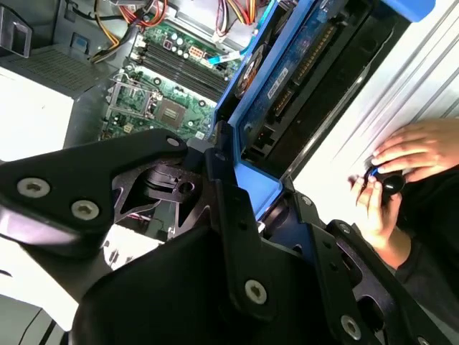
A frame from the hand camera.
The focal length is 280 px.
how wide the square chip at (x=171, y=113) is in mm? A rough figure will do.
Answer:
39
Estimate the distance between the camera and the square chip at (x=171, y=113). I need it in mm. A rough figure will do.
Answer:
459
